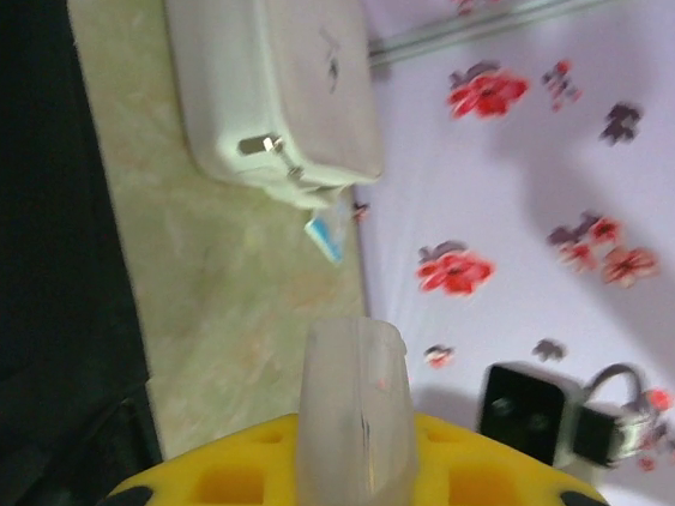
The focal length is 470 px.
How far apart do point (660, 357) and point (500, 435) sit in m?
0.545

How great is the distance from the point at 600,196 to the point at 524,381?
54.2cm

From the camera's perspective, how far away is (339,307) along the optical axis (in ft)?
2.134

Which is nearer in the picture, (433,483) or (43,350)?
(433,483)

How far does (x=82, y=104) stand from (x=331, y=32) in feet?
1.070

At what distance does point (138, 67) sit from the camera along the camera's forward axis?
0.361 metres

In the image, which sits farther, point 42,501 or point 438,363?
point 438,363

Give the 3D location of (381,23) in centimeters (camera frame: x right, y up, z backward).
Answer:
(6.6, 33.9, -69.8)

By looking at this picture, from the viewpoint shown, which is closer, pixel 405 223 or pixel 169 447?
pixel 169 447

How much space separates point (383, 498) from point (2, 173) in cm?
18.9

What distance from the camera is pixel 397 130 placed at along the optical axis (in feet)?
2.526

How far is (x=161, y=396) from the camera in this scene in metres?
0.341

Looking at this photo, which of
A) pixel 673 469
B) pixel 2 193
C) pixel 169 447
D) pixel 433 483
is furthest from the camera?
pixel 673 469

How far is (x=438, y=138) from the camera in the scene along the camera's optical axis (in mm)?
744

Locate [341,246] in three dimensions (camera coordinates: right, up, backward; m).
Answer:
(0.005, 0.009, -0.663)

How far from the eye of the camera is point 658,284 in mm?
627

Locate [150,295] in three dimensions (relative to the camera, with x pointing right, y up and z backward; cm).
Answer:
(-13.6, -3.1, -34.4)

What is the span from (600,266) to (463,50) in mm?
382

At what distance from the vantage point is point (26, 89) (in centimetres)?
18.5

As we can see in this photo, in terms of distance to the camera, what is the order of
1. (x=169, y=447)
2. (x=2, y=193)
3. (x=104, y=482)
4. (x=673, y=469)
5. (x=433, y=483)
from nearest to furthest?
(x=433, y=483), (x=2, y=193), (x=104, y=482), (x=169, y=447), (x=673, y=469)

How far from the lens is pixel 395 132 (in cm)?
77.1

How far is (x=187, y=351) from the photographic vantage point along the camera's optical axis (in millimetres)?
371

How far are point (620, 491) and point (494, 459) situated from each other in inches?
29.58
